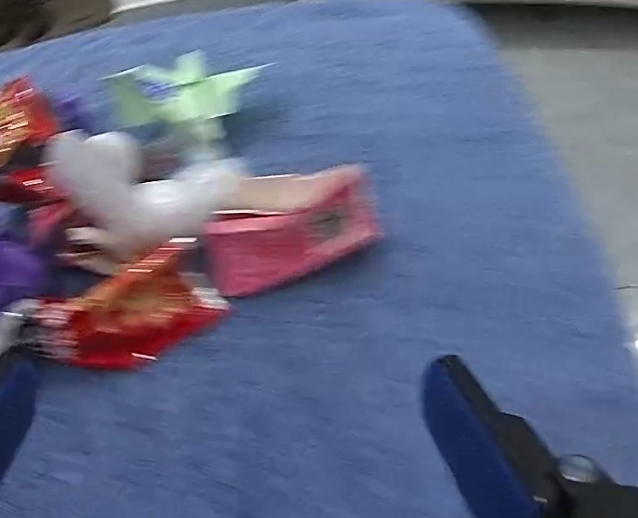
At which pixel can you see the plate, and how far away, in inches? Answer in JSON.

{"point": null, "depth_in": null}

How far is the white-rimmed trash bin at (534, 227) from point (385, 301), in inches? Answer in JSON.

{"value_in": null}

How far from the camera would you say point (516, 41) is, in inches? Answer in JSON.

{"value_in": 52.9}

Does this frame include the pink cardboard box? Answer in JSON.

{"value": true}

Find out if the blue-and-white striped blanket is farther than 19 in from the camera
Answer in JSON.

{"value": null}

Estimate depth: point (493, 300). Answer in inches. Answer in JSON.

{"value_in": 8.7}

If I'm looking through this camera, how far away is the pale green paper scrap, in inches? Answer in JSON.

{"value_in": 11.0}

